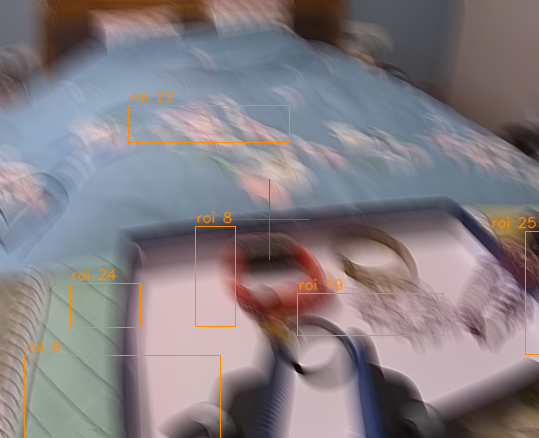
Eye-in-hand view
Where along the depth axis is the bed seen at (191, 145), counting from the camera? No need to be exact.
0.6 m

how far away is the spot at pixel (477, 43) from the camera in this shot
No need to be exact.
2.0 m

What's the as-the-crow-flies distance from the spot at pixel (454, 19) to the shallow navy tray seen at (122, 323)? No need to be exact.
2.8 m

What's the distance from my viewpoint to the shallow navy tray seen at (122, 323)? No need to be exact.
0.2 m

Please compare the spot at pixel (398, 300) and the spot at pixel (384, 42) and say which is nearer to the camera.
the spot at pixel (398, 300)

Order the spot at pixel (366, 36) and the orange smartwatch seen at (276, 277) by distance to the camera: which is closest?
the orange smartwatch seen at (276, 277)

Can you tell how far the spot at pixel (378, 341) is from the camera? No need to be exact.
0.2 m

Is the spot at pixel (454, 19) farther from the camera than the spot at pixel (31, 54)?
yep

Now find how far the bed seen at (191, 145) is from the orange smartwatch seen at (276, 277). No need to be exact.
0.4 m

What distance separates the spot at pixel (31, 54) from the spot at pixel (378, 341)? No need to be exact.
2.5 m

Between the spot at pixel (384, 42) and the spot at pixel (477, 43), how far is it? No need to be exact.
0.6 m

